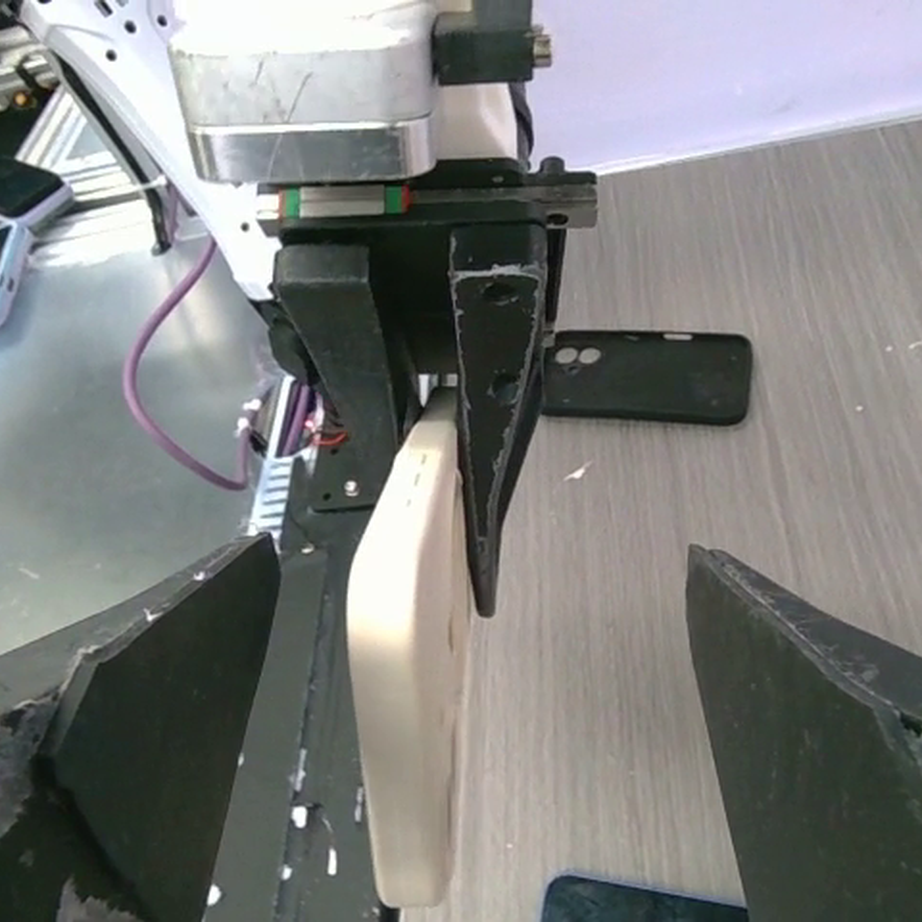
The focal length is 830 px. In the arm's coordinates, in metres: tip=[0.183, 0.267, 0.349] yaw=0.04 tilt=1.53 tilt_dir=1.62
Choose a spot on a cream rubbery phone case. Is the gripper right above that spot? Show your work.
Cream rubbery phone case: at (408, 577)
Spot straight below the gripper: (629, 891)
Offset right in the image: about -0.011 m
Offset up in the image: about -0.006 m (as if seen from straight overhead; perspective puts the point's pixel above the landing spot)
Image right, in the arm's axes = (cos(yaw), sin(yaw)) = (cos(0.04), sin(0.04)) = (0.999, 0.040)
Image up, in the arm's axes = (-sin(yaw), cos(yaw)) = (-0.040, 0.999)
Move = offset right * image right + offset up * image up = -0.011 * (0.999, 0.040) + (-0.006) * (-0.040, 0.999) = (-0.011, -0.006) m
New position = tip + move = (0.183, 0.267) + (-0.011, -0.006) = (0.172, 0.261) m
Distance to move = sqrt((-0.011)^2 + (-0.006)^2) = 0.013 m
Lined up (within 0.02 m)? 0.013 < 0.02, so yes
